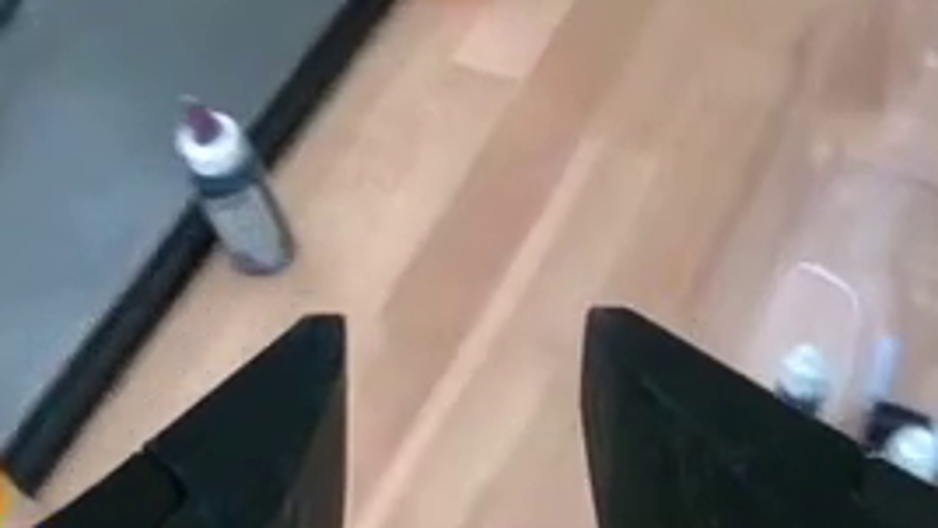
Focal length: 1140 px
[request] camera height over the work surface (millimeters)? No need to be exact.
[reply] 473 millimeters
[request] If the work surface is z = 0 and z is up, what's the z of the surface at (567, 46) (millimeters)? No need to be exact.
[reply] 0 millimeters
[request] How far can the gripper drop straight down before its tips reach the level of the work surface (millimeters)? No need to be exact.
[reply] 375 millimeters
